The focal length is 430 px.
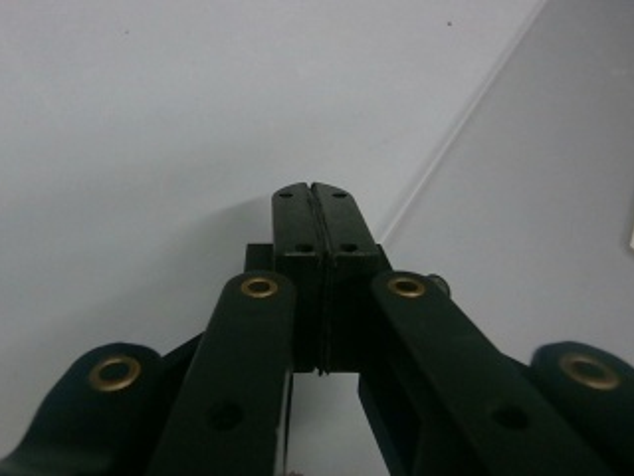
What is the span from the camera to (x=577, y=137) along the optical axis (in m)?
0.177

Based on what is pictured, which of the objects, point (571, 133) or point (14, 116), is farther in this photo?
point (571, 133)

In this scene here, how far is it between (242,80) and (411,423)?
0.347 ft

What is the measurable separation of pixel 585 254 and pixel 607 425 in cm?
10.9

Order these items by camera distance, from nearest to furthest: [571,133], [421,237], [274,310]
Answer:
1. [274,310]
2. [421,237]
3. [571,133]

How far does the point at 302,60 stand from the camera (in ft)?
0.470

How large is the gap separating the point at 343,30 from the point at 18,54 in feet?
0.348

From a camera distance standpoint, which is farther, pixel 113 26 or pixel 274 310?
pixel 113 26

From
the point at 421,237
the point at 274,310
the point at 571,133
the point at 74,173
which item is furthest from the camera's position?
the point at 571,133

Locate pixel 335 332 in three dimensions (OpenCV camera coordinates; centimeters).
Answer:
(0.4, 1.9, 8.5)

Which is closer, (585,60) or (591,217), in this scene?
(591,217)

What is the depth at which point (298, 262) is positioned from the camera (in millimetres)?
81

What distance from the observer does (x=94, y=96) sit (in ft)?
0.358

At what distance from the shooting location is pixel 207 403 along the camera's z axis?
5.2cm

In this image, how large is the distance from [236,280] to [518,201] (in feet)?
0.358

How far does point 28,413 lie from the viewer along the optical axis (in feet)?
0.246

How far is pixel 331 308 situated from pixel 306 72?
0.089 m

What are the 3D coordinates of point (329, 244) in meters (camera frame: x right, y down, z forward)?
(0.002, 0.001, 0.084)

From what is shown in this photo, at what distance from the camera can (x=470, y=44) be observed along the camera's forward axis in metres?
0.182

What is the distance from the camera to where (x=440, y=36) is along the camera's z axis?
17.8 cm

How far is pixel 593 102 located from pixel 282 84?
0.465 feet

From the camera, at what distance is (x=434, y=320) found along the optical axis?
0.070 m

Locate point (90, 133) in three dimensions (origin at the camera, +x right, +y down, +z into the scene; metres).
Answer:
(-0.058, -0.027, 0.104)
